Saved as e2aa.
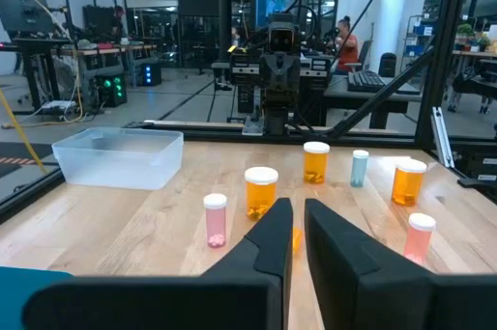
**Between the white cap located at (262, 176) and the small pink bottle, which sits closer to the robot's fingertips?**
small pink bottle

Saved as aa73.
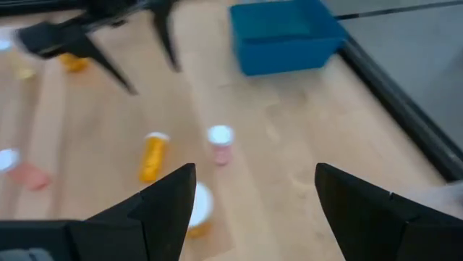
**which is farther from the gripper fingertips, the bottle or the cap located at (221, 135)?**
bottle

